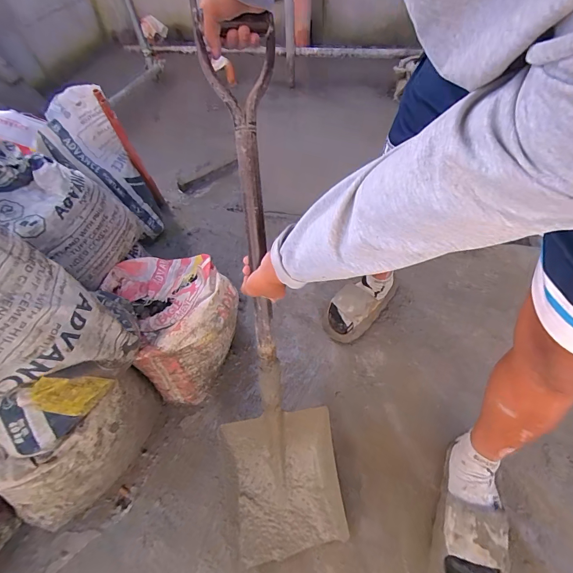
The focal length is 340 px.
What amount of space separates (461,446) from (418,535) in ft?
0.659

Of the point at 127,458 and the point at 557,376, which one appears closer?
the point at 557,376

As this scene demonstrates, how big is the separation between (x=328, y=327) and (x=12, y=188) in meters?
0.835

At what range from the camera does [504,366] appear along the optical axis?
0.554 metres

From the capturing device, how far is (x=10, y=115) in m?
1.158

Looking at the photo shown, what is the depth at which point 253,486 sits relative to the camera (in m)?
0.728

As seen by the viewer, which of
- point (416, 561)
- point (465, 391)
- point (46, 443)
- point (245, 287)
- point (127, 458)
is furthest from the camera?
point (465, 391)

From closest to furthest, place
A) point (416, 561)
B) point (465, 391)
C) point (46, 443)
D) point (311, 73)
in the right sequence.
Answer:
point (46, 443) → point (416, 561) → point (465, 391) → point (311, 73)

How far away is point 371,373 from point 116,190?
0.964 meters

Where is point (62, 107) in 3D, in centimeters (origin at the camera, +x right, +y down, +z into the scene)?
(-66.8, -53.7, 99.7)

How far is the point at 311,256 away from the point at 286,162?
75.83 inches

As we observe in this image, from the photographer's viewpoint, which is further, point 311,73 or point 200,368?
point 311,73

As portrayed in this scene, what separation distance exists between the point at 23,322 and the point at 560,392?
780 millimetres

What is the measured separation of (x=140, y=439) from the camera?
80.4cm

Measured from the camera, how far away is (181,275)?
2.987 feet

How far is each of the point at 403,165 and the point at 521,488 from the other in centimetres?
85.4

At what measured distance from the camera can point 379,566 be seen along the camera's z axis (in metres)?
0.710

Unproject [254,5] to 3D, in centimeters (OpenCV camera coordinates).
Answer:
(-4.5, -39.3, 45.8)

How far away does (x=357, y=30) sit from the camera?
220.3 centimetres

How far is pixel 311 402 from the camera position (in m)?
0.896

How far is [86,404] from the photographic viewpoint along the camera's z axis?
0.680 meters

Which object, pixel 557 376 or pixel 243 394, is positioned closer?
pixel 557 376

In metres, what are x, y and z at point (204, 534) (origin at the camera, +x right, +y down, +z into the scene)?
(-0.174, 0.529, 0.765)
